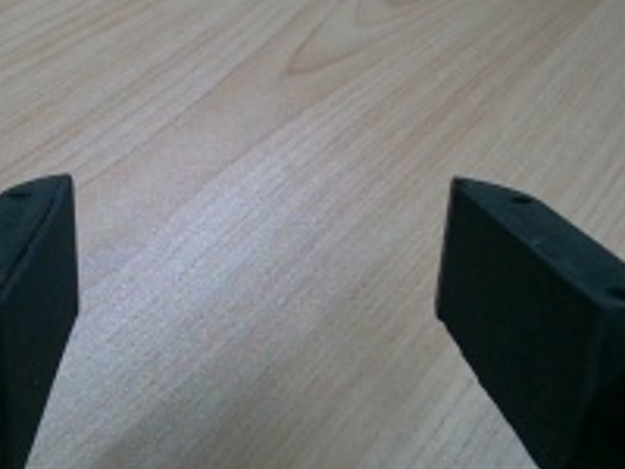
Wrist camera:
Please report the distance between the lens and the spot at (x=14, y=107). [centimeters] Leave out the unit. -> 15.9
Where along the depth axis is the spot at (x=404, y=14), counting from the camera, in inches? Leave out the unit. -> 8.2
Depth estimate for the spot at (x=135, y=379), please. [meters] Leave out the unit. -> 0.127
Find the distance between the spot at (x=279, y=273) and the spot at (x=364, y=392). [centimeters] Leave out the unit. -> 3.0
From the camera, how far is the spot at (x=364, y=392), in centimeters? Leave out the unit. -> 13.6
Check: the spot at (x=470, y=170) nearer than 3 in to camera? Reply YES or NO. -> NO.
